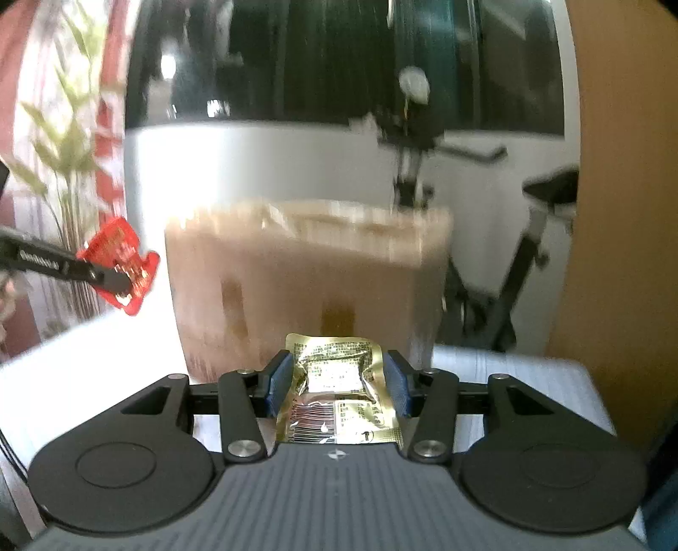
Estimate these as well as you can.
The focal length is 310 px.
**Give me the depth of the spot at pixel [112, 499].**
About 3.3 cm

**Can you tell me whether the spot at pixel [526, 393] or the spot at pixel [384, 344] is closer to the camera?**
The spot at pixel [526, 393]

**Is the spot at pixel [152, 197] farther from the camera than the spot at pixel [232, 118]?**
No

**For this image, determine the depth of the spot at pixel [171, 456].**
About 4.9 cm

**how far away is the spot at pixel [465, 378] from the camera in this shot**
About 41.2 cm

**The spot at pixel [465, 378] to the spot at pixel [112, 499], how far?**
About 45.2 cm

